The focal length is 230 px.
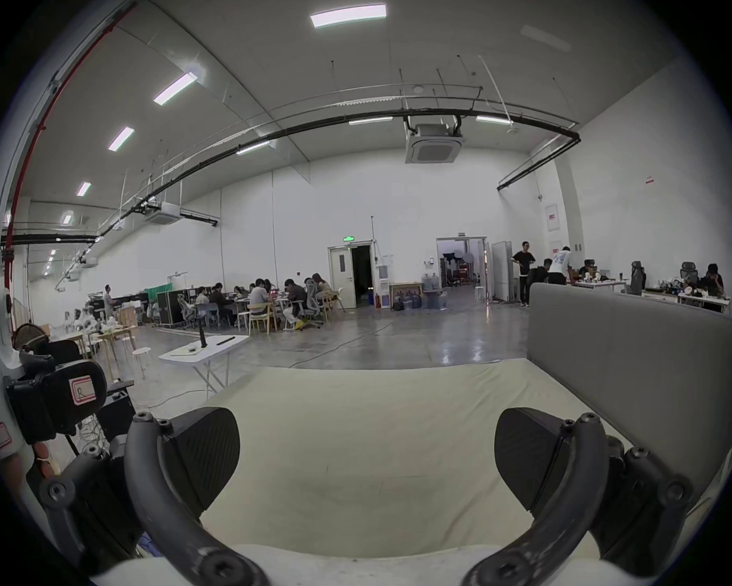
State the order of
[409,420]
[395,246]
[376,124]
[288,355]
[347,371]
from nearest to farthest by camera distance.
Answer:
[409,420] < [347,371] < [288,355] < [376,124] < [395,246]

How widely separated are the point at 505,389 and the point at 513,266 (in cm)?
629.8

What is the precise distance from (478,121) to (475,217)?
3145 mm

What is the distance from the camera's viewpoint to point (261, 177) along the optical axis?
7402mm

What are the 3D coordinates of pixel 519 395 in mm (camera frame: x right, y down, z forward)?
(771, 508, 898)

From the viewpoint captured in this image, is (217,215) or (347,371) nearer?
(347,371)

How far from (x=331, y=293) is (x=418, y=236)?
333.2cm

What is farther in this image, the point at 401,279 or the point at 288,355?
the point at 401,279

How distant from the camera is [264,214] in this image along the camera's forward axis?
752.5cm

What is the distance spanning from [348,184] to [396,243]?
257.0 cm

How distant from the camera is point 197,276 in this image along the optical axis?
809.1 cm

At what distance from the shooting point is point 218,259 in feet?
25.929

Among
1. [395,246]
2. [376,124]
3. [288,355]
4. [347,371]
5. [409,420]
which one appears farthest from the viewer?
[395,246]

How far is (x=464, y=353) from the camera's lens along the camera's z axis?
2.921 meters

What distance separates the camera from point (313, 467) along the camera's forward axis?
634 millimetres

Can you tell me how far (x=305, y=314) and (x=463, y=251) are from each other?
227.44 inches

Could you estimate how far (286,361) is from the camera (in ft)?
10.382

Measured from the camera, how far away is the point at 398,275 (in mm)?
7283

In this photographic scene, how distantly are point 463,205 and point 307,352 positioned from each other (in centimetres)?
654.1

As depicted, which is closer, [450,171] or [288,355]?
[288,355]

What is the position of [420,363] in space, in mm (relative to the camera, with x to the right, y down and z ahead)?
(702, 901, 2763)

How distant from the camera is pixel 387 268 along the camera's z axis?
286.95 inches

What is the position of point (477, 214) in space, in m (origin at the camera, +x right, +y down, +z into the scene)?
(3.689, -2.627, 6.746)
